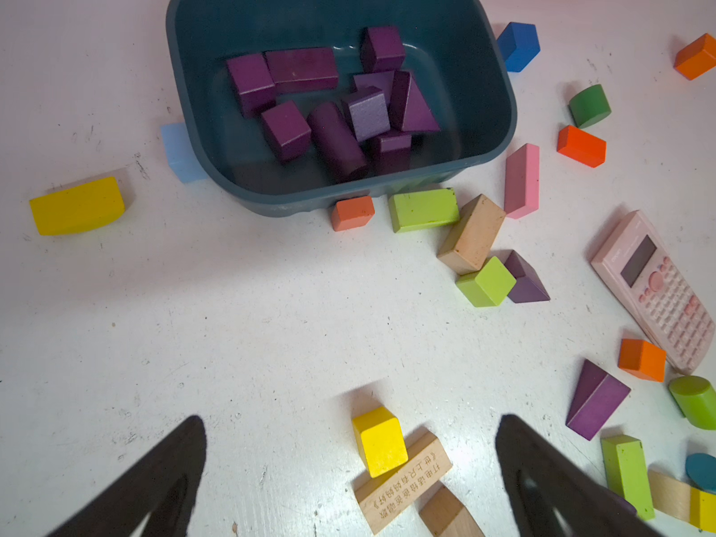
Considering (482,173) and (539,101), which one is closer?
(482,173)

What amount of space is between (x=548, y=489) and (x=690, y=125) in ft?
1.753

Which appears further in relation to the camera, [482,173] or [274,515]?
[482,173]

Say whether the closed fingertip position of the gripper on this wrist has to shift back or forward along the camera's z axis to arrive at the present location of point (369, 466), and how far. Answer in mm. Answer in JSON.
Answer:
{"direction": "forward", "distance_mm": 111}

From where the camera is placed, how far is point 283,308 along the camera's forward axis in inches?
9.31

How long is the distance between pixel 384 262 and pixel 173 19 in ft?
0.698

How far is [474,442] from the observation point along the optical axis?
0.847 ft

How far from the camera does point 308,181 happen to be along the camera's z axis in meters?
0.254

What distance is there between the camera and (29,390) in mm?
190

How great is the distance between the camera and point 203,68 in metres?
0.231

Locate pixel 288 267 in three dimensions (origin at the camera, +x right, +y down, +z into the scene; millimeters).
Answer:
(-56, -1, 242)

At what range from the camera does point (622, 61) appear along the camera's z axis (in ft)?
1.232

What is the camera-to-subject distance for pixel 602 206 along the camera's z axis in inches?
13.04

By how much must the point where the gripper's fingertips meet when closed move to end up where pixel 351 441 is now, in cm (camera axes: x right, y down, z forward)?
(-0.3, 7.6, 13.9)

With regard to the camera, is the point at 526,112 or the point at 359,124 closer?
the point at 359,124

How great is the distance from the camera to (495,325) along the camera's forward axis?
279mm

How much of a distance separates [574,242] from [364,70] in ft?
0.872

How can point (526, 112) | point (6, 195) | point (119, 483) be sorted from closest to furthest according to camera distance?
1. point (119, 483)
2. point (6, 195)
3. point (526, 112)

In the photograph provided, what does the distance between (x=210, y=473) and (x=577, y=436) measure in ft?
1.026

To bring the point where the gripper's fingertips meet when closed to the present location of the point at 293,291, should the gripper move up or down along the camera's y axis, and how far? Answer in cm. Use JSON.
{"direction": "up", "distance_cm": 3.2}

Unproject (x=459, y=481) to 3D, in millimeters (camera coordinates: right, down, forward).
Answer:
(83, 163, 250)

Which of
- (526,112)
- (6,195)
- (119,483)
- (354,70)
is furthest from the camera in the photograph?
(526,112)

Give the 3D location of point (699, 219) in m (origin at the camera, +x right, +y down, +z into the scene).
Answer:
(0.403, -0.055, 0.364)

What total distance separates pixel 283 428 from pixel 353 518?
82mm

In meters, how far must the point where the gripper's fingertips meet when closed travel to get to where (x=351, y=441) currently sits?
0.158

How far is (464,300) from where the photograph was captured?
0.904 ft

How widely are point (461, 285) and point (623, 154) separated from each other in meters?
0.266
